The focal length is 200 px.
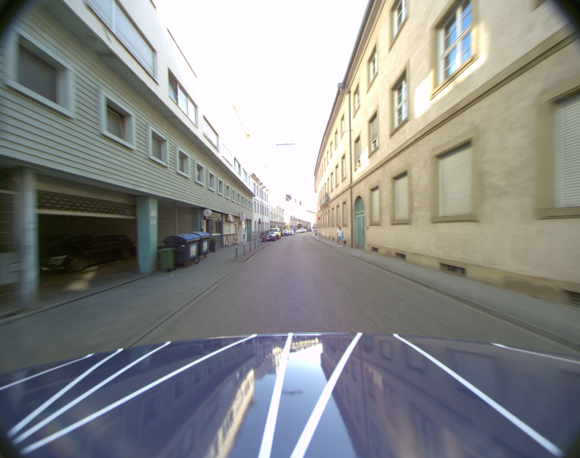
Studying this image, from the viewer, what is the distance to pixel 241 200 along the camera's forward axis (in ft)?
72.6

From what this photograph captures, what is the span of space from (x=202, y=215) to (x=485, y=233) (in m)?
12.8

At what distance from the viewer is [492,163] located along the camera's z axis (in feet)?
16.0

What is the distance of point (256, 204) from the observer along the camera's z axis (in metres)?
32.7

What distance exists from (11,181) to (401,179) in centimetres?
1178

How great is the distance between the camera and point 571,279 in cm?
358

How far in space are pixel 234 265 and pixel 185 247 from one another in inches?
90.5

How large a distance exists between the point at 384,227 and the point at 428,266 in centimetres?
375

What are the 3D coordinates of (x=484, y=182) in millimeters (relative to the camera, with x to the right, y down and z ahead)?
(4796, -1215, 5042)

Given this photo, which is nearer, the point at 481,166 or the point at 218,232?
the point at 481,166

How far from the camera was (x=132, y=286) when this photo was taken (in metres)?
6.59

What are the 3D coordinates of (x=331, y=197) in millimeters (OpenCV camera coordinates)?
(4907, -4127, 24580)

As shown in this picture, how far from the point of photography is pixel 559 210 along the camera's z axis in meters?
3.81

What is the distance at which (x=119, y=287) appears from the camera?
652 cm

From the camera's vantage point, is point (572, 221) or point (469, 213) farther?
point (469, 213)

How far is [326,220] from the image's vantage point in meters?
30.3

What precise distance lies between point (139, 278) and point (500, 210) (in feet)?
36.7

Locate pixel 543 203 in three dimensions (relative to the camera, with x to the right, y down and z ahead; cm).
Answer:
(486, -54, 392)

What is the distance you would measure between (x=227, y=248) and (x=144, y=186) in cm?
1097

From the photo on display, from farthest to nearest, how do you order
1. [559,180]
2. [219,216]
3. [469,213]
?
[219,216], [469,213], [559,180]

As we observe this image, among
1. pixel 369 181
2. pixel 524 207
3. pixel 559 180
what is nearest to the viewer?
pixel 559 180

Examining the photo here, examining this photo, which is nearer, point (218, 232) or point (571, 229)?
point (571, 229)

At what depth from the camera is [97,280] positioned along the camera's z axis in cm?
753
